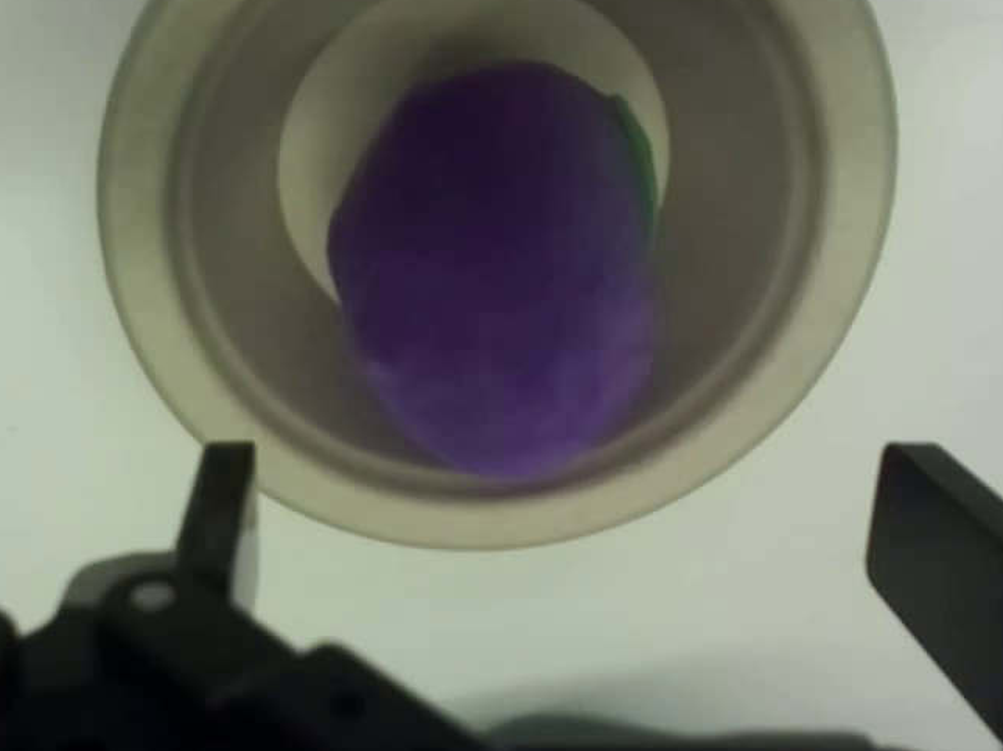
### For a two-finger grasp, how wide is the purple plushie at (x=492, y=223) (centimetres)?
5.9 centimetres

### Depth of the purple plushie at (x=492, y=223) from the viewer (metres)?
0.205 metres

